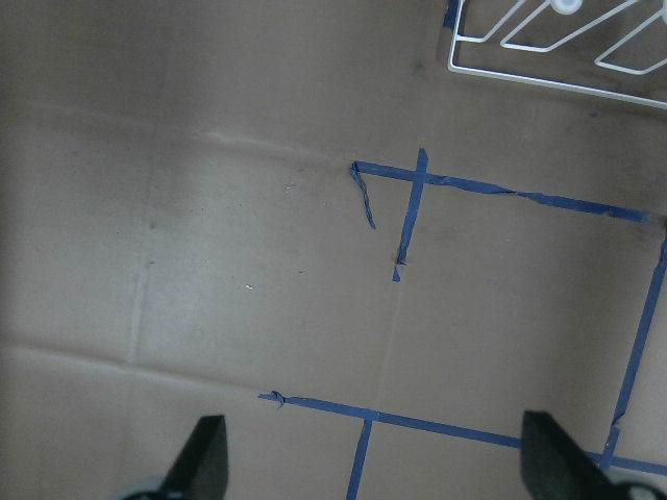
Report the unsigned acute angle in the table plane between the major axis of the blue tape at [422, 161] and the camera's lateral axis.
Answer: 79°
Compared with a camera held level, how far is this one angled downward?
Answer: 82°
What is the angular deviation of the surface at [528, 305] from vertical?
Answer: 90°
